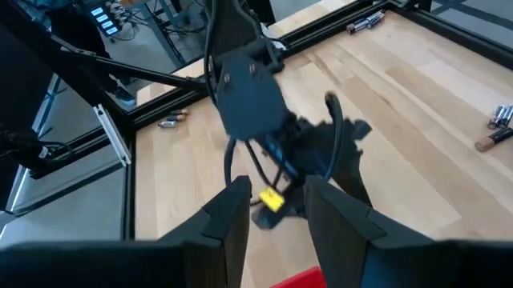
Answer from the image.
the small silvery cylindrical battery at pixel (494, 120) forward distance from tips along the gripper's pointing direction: 27.7 centimeters
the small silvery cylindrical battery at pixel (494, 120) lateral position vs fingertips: right by 34.4 centimeters
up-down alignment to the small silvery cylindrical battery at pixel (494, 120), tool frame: down by 4.9 centimeters
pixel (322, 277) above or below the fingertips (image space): below
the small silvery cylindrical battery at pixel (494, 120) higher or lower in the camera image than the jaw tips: higher
